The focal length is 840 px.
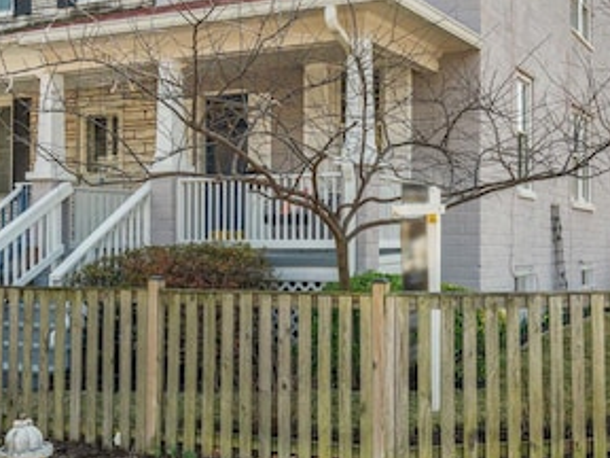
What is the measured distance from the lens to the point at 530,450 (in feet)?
18.4

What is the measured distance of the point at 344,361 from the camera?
230 inches

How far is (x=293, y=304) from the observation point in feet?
20.2

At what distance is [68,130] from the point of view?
14691mm

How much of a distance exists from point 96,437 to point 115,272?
356 cm

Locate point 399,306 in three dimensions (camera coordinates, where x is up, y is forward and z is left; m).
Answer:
(-0.53, 5.78, -0.66)

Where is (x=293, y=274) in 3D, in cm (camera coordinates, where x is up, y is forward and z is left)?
(-56, 1061, 13)

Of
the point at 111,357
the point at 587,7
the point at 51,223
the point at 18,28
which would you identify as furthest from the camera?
the point at 587,7

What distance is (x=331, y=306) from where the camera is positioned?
19.6ft

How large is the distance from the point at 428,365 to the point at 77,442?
2.94 metres

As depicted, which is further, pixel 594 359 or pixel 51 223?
pixel 51 223

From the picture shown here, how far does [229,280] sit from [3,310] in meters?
3.17

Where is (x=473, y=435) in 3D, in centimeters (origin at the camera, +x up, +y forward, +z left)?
(-138, 562, -114)

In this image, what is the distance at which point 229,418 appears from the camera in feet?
20.4

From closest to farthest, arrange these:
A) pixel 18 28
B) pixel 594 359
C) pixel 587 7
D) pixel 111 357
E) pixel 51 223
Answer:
pixel 594 359, pixel 111 357, pixel 51 223, pixel 18 28, pixel 587 7

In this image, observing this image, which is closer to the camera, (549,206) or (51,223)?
(51,223)

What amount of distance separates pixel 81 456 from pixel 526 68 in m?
9.68

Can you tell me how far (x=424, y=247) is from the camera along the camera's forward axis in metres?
7.27

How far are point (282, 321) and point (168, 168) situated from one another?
5.87 metres

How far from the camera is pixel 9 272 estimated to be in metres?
10.6

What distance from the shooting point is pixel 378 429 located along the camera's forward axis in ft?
18.6

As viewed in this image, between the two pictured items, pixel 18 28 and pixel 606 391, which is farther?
pixel 18 28

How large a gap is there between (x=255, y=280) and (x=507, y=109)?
483 cm
